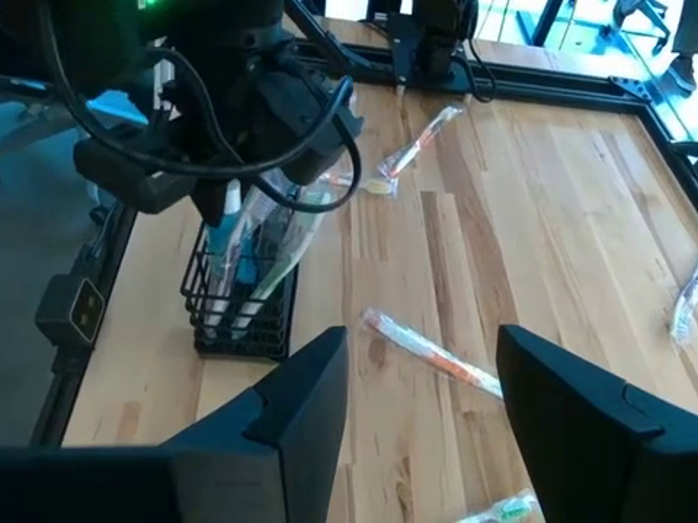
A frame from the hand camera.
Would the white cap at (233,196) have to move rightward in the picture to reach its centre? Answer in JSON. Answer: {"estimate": "yes"}
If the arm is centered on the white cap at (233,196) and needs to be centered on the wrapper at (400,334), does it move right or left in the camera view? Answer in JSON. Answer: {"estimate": "right"}
